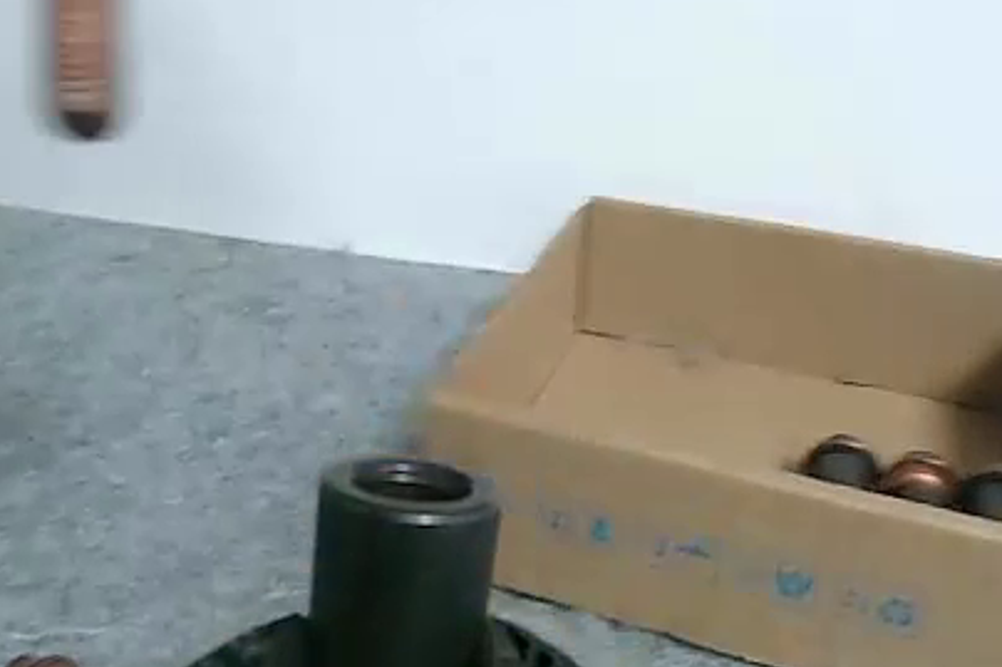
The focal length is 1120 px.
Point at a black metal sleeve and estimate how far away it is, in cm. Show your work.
Position in the image: (400, 583)
Edges: (308, 631), (482, 659)
Span in pixels = sqrt((482 - 308)**2 + (659 - 631)**2) = 176 px
Real span ~ 1.8 cm
Distance = focal length * real span / span in pixels = 1120 * 1.8 / 176 = 11.5 cm
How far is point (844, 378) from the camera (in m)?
0.383
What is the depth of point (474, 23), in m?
0.419
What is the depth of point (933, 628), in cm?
24.4
